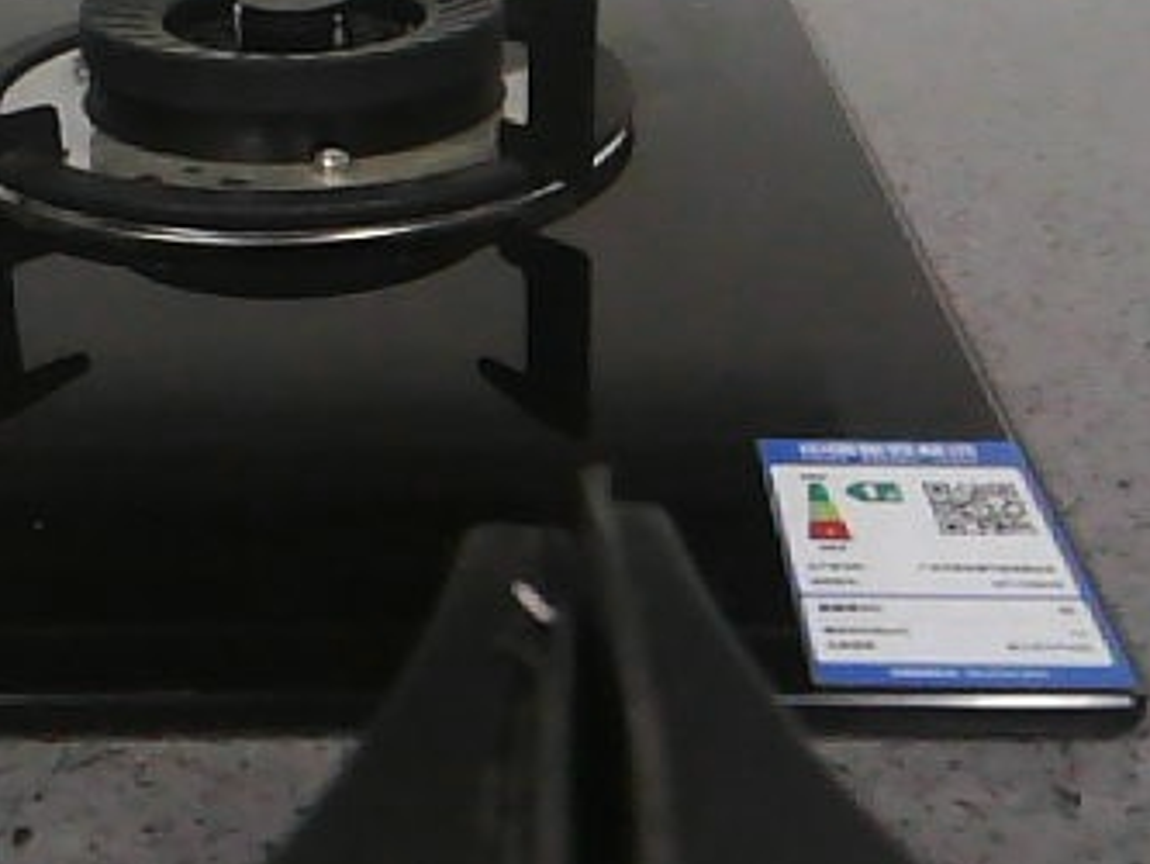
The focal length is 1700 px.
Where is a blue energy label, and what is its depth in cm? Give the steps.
Pixel: (947, 561)
Edges: (785, 575), (1089, 575)
Apparent size = 1089 − 785 = 304 px
True size ≈ 4.7 cm
Depth = focal length × true size ÷ apparent size = 1700 × 4.7 ÷ 304 = 26.3 cm
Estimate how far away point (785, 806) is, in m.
0.078
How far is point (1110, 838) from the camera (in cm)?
22.3
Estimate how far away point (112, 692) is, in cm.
24.1
